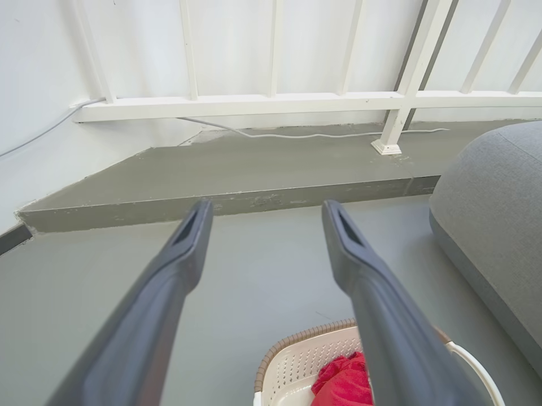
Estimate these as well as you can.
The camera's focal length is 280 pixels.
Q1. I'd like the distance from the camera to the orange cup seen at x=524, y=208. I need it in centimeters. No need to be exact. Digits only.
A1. Not in the image

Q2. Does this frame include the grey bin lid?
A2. Nope

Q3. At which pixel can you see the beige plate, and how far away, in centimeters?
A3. No beige plate in view

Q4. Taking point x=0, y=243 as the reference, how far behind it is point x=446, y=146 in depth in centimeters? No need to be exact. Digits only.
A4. 37

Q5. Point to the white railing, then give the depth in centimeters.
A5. x=292, y=101, 69 centimeters

